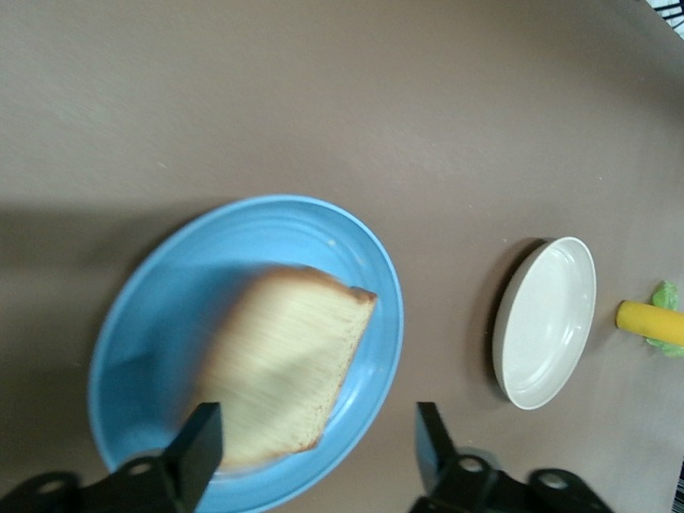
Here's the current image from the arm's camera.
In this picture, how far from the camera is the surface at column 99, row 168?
19.9 centimetres

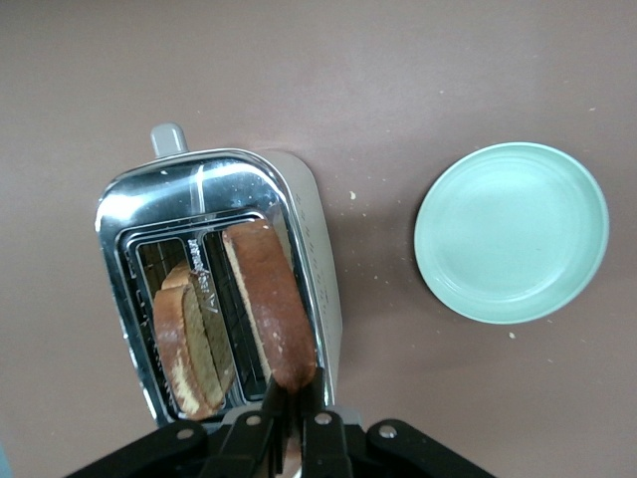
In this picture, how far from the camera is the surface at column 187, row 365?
24.8 centimetres

